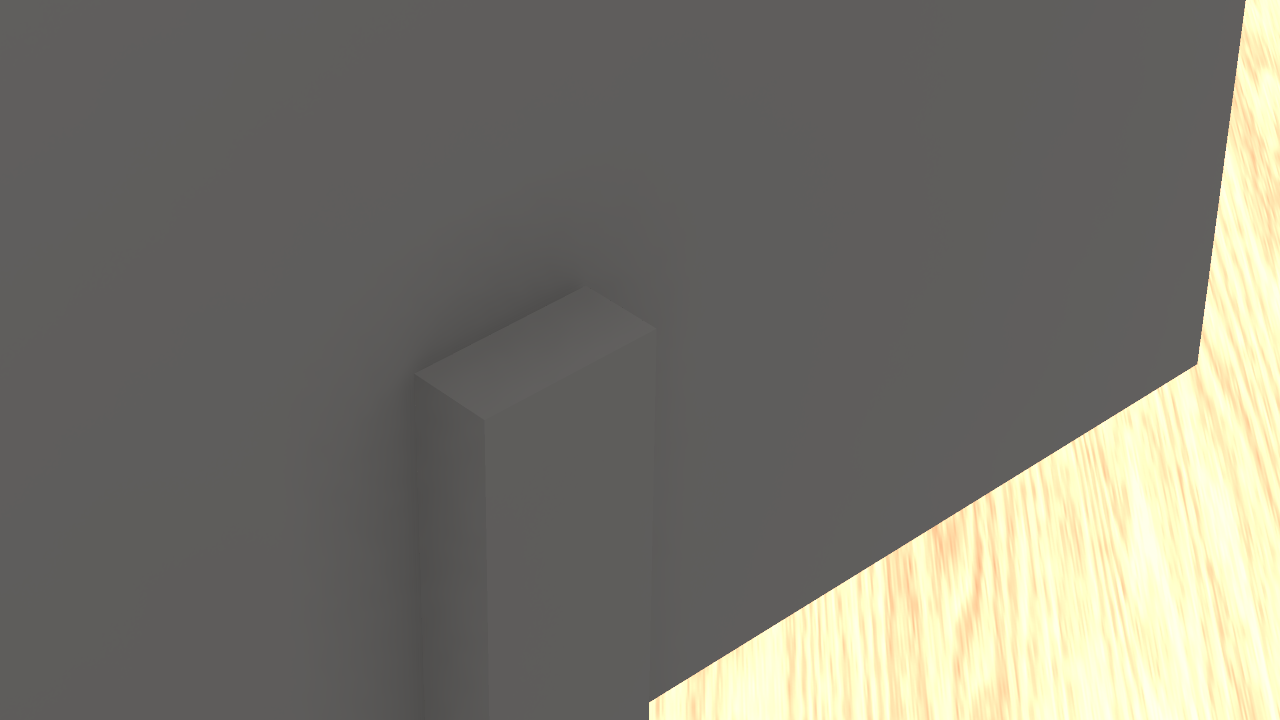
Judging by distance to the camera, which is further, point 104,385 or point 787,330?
point 787,330

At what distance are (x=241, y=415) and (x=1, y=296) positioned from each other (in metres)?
0.08

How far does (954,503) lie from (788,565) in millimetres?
72

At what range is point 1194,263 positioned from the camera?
1038 millimetres

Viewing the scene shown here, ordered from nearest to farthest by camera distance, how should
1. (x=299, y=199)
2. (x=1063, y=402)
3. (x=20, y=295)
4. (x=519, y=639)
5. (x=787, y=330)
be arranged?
(x=20, y=295) < (x=299, y=199) < (x=519, y=639) < (x=787, y=330) < (x=1063, y=402)

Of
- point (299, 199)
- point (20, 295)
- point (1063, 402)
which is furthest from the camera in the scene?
point (1063, 402)

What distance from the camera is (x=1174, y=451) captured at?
1.25 metres

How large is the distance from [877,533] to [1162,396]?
326 mm

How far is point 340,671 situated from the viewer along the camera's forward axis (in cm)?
82.9

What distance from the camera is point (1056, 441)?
1026mm

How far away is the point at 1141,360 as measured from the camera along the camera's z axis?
1.04 m

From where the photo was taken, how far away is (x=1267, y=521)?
1213 millimetres

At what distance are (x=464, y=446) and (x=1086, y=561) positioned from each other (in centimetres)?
44.8

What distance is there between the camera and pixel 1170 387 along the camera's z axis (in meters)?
1.28

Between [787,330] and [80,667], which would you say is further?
[787,330]

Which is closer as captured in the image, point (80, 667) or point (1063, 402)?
point (80, 667)

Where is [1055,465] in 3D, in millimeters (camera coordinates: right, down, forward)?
(152, 39, 1238)

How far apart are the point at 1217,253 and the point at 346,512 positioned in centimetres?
63.2

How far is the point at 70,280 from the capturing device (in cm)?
70.8

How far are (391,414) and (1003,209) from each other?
22.5 cm

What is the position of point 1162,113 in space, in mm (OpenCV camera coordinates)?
(152, -72, 986)

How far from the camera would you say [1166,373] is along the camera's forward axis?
41.55 inches

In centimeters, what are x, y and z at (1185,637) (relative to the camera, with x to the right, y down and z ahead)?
(18.7, 9.5, 115.9)
